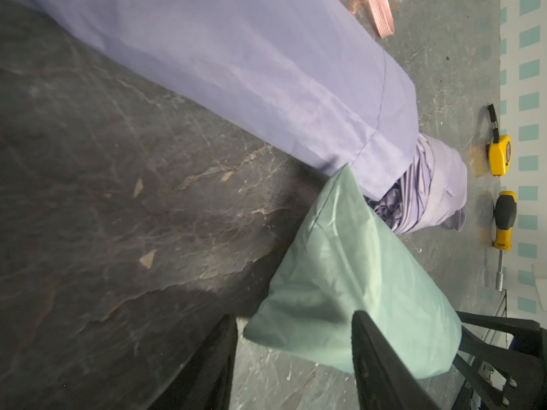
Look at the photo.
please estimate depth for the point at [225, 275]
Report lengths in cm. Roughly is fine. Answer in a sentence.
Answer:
The camera is separated from the point at [225, 275] by 10 centimetres.
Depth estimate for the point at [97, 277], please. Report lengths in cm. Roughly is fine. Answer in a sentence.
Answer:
The point at [97, 277] sits 8 centimetres from the camera.
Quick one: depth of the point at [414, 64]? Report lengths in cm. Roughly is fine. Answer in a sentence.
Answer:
The range from the camera to the point at [414, 64] is 21 centimetres.
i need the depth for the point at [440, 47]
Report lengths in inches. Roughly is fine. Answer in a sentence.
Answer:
The point at [440, 47] lies at roughly 9 inches from the camera.
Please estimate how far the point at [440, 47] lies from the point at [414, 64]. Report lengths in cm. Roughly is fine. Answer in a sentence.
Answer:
The Euclidean distance from the point at [440, 47] to the point at [414, 64] measures 8 centimetres.
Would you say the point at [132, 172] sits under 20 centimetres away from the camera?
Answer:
Yes
